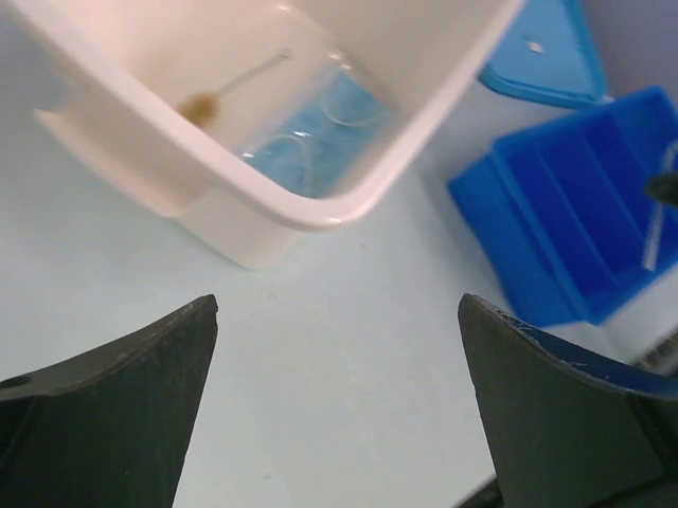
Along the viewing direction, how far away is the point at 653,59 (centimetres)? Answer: Roughly 64.2 cm from the viewpoint.
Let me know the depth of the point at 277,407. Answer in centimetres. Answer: 33.4 cm or so.
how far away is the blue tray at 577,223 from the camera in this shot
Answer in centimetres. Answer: Roughly 43.9 cm.
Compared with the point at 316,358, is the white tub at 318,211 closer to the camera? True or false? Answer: true
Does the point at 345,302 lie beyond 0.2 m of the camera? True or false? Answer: true
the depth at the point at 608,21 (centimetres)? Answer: It's about 67.7 cm away.
